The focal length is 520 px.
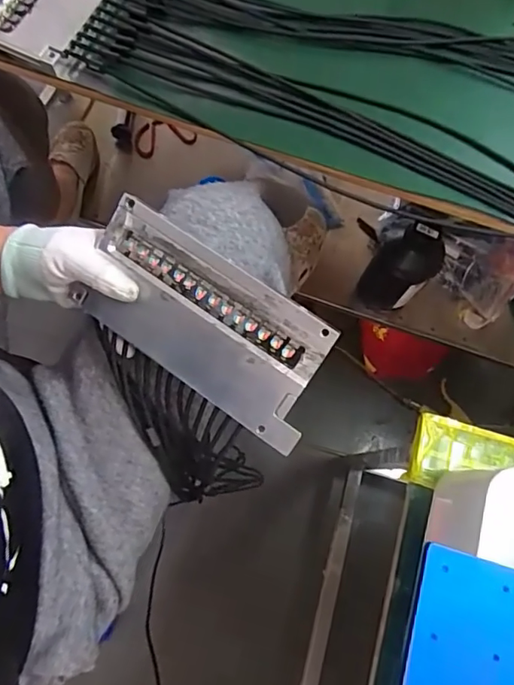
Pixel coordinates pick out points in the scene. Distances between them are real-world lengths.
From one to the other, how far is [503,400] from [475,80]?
2.679ft

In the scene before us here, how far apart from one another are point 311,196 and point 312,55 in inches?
15.77

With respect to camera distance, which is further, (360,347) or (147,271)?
(360,347)

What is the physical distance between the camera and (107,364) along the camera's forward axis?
0.453m

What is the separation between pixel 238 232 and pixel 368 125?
16.3cm

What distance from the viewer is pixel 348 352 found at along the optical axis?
118.4 centimetres

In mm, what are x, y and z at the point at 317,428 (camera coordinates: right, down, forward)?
(135, 192, 1179)

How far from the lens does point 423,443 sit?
0.591 metres

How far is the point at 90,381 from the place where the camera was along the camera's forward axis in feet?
1.484

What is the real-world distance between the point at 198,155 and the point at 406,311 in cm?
47.8

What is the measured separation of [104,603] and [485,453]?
420mm

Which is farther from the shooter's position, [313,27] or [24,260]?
[313,27]

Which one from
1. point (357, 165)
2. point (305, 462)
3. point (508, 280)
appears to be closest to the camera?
point (357, 165)

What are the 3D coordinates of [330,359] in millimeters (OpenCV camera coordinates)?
(169, 38, 1191)

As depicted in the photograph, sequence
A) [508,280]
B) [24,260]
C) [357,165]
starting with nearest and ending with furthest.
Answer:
[24,260] → [357,165] → [508,280]

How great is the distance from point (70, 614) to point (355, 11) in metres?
0.602

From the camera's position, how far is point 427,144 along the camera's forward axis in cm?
47.1

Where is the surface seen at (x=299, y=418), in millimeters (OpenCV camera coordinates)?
(97, 170, 1189)

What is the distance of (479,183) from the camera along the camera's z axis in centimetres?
45.6

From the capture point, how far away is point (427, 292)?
898 mm

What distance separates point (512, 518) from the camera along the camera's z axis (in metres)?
0.445

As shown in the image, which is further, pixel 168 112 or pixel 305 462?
pixel 305 462

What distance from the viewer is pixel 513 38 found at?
0.494m
